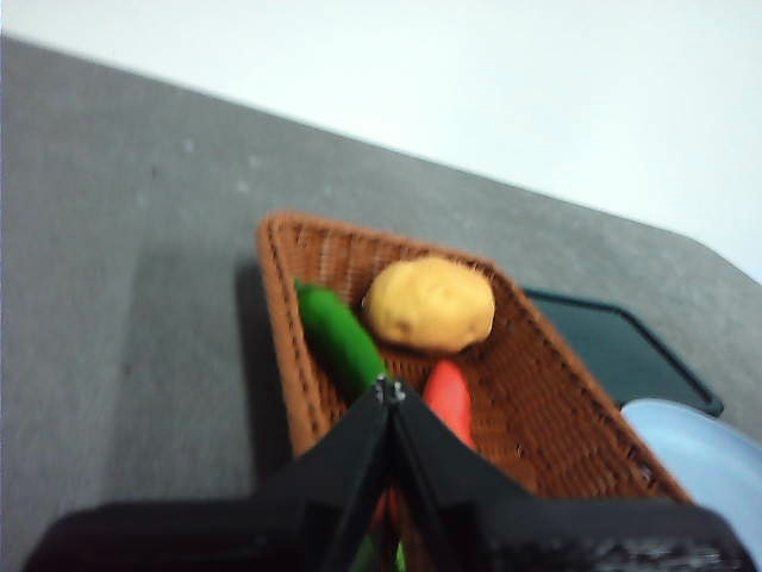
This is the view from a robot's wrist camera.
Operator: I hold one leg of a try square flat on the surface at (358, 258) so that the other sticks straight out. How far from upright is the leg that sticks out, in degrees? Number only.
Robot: 70
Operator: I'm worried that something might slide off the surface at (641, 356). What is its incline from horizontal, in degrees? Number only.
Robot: 1
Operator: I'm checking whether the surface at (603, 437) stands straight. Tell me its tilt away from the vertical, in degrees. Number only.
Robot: 26
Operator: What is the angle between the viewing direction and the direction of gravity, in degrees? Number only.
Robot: 61
